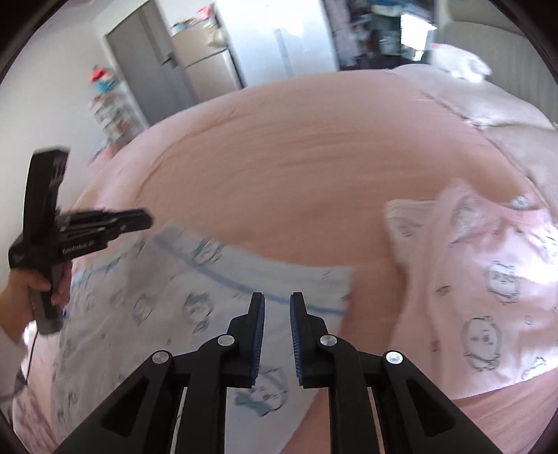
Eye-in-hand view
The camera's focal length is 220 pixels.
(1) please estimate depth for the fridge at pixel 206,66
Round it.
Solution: Depth: 129cm.
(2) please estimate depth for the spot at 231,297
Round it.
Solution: Depth: 19cm.
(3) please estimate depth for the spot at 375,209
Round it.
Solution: Depth: 21cm.
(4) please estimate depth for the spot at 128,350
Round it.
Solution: Depth: 17cm.
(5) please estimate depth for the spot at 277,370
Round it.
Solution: Depth: 14cm.
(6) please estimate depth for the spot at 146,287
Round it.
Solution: Depth: 22cm.
